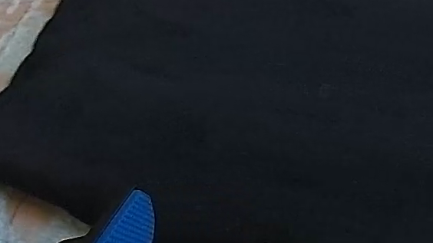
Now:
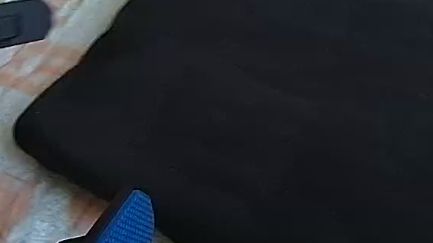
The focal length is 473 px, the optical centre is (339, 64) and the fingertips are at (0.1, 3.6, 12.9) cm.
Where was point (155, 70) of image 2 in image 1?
[63, 79]
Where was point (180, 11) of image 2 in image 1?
[85, 25]
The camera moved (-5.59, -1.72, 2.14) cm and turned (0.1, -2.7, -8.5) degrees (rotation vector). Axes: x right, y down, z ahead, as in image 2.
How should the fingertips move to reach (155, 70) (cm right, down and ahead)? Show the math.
Same point in image 1: (63, 79)
Lens distortion: too large to triangulate
Depth by eye ≈ 23.5 cm
Right of the camera ≈ -9.6 cm
Down from the camera ≈ 0.3 cm
Offset = (right, down, depth) − fingertips = (-9.6, 0.3, 23.5) − (0.1, 3.6, 12.9) = (-9.7, -3.3, 10.6) cm
Would closing now pinch that exact spot? no
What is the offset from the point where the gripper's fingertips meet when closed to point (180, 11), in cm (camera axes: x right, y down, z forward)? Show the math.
Same point in image 1: (85, 25)
Lens distortion: too large to triangulate
Depth by eye ≈ 26.9 cm
Right of the camera ≈ -9.4 cm
Down from the camera ≈ -3.2 cm
Offset = (right, down, depth) − fingertips = (-9.4, -3.2, 26.9) − (0.1, 3.6, 12.9) = (-9.5, -6.8, 14.0) cm
Would closing now pinch that exact spot? no
